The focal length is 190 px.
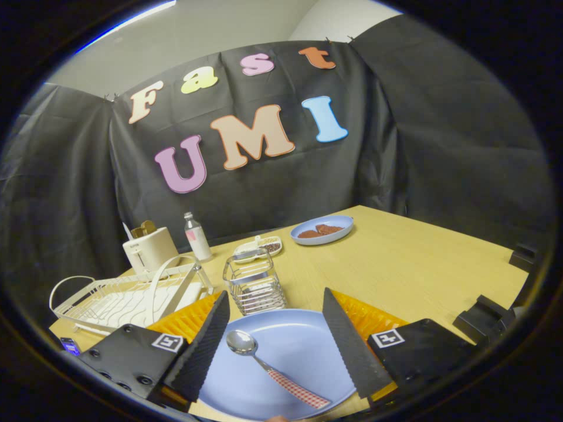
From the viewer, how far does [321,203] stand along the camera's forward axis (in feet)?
3.085

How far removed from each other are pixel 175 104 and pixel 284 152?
0.762 metres

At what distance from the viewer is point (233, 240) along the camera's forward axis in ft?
3.257

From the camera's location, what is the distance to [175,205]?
3.101ft

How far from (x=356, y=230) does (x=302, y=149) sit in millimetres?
566

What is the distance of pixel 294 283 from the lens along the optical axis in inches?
13.85

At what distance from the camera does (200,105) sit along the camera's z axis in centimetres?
87.3

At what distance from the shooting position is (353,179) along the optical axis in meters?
0.887

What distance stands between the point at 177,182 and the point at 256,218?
1.610 ft

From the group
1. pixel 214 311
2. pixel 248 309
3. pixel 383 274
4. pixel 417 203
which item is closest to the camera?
pixel 214 311

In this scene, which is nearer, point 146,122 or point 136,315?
point 136,315

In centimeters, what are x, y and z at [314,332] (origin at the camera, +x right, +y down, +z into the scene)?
(4.4, 18.4, 20.3)

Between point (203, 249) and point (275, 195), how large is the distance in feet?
1.596

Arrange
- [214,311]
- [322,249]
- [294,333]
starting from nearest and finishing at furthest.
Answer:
[214,311] < [294,333] < [322,249]

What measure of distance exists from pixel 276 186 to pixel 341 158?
36.3 cm

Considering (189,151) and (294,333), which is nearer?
(294,333)

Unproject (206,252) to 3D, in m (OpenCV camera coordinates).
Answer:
(-0.262, 0.167, 0.624)

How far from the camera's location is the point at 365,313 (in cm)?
9.6

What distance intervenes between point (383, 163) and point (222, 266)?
2.970 ft

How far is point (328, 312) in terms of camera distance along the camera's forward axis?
0.410 feet

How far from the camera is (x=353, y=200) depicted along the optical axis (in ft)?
3.007

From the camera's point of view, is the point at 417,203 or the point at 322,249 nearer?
the point at 322,249

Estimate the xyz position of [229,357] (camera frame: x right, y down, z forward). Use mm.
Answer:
(-68, 220, 172)
